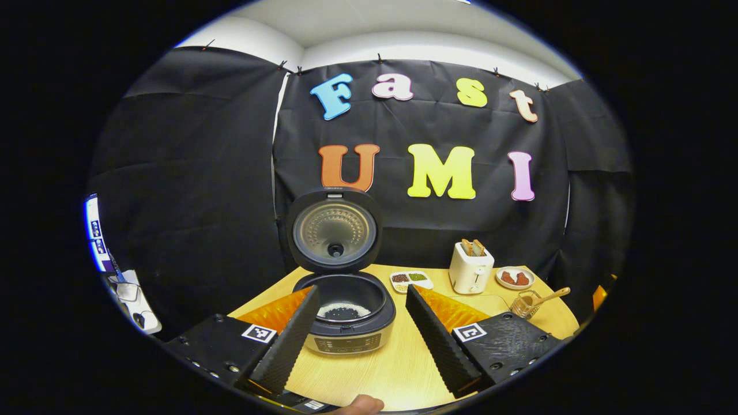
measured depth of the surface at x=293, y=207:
14.5 in
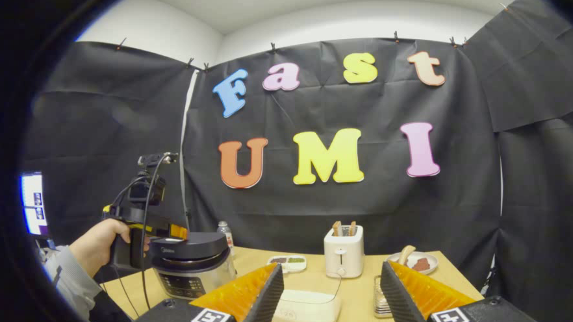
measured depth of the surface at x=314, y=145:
42.6 in
